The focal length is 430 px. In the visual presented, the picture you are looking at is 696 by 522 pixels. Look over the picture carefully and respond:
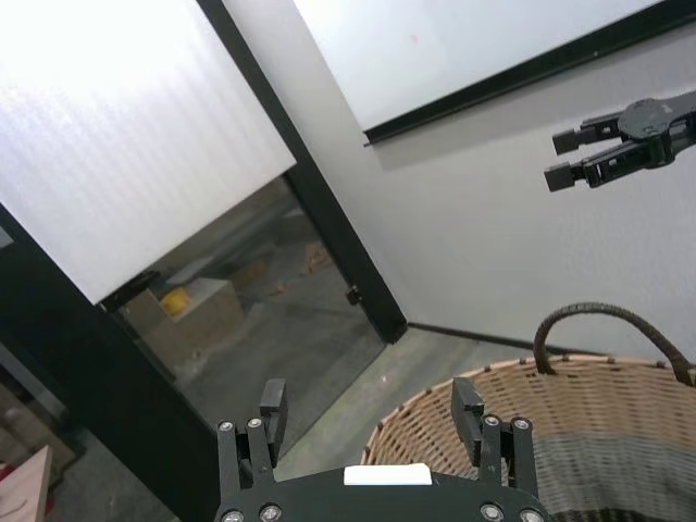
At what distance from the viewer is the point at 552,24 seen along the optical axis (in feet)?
3.083

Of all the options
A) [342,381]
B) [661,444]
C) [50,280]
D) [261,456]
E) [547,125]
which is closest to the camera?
[261,456]

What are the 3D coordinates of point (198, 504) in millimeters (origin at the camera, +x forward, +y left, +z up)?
(1713, 585, -966)

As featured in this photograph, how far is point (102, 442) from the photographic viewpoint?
1515mm

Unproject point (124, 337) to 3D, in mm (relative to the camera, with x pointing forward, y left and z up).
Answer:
(1548, 798, -264)

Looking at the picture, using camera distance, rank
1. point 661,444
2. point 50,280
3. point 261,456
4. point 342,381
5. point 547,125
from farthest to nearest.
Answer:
1. point 342,381
2. point 50,280
3. point 547,125
4. point 661,444
5. point 261,456

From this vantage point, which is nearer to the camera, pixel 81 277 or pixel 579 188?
pixel 579 188

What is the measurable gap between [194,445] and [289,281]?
78.1cm

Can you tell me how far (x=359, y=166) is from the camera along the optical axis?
1.736 meters

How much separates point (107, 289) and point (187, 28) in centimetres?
102.0

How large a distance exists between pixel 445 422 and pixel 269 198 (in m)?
1.497

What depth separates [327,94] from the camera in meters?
1.596

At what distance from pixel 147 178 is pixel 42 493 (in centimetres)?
102.5

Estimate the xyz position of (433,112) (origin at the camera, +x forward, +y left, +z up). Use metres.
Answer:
(1.305, -0.277, 0.469)

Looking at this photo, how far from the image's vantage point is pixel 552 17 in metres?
0.933

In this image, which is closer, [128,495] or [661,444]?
[661,444]

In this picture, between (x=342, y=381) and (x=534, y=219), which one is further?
(x=342, y=381)

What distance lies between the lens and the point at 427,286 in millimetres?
1921

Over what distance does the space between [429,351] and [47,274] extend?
157.5cm

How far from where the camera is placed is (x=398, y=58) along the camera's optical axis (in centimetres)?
128.0

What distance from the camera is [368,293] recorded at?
213.1cm

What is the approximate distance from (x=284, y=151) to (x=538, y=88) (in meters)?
1.093

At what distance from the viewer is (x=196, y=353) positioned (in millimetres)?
1724
